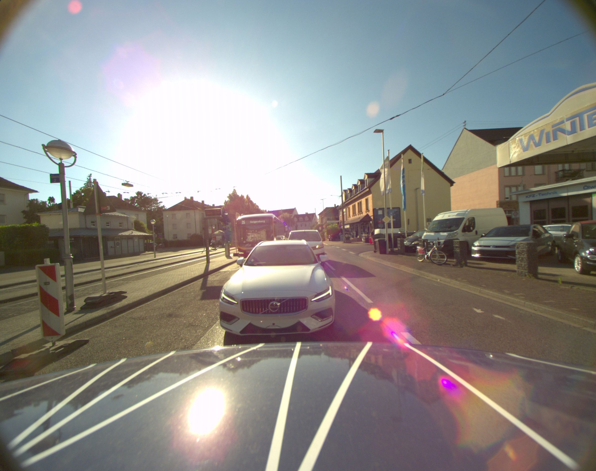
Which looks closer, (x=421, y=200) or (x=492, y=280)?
(x=492, y=280)

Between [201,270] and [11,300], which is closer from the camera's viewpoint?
[11,300]

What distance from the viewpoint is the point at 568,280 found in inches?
231

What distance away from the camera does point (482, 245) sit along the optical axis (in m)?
8.88

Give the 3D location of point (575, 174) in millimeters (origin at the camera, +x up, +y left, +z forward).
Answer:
(8598, -37770, 28646)

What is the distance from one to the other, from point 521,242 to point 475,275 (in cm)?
296

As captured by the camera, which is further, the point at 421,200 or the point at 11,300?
the point at 421,200

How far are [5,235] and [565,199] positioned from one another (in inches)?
1748

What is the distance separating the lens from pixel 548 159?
295 inches

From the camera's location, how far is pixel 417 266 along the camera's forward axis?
944 centimetres

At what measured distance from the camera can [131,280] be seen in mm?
9605

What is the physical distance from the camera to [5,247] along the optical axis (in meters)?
18.6

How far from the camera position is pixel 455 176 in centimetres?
3683

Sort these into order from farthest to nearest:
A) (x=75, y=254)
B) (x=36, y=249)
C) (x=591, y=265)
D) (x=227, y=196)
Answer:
(x=227, y=196)
(x=75, y=254)
(x=36, y=249)
(x=591, y=265)

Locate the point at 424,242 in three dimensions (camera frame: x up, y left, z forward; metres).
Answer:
(-0.22, -6.25, 10.46)

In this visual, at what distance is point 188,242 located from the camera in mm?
49062

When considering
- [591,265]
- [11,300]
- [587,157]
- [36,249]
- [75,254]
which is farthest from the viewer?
[75,254]

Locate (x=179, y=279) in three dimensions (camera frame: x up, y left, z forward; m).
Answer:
(-1.68, 4.86, 8.52)

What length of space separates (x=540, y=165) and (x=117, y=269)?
73.7ft

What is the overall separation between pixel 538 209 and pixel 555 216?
2.83 metres

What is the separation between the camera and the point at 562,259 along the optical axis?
7398 mm

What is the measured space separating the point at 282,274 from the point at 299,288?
0.79 meters

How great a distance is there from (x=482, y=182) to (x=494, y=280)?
114 feet
